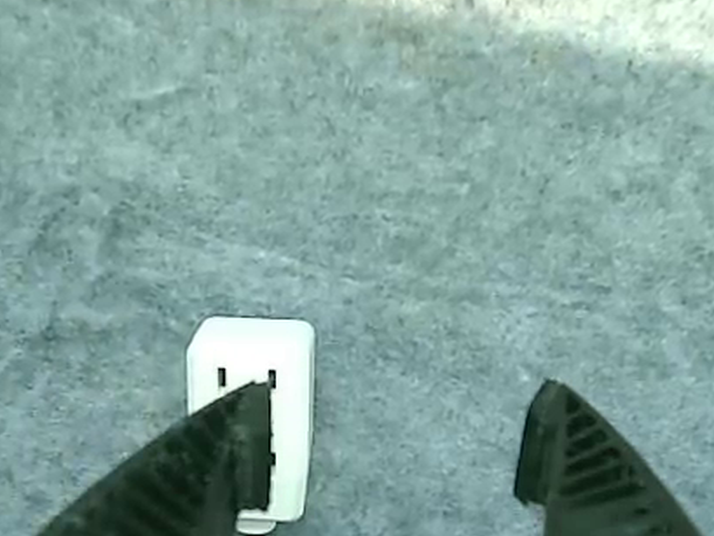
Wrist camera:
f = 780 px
The vector from the surface at column 641, row 390 to the surface at column 278, row 220 has a length of 106 millimetres.
Relative to the camera, the surface at column 500, row 201 sits at a depth of 202 millimetres.
Looking at the surface at column 461, row 292 and the surface at column 208, row 454, the one further back is the surface at column 461, row 292.
The distance from the camera to the surface at column 58, row 30 is 193 millimetres.
Relative to the camera, the surface at column 278, row 220 sits at a depth of 202 millimetres.
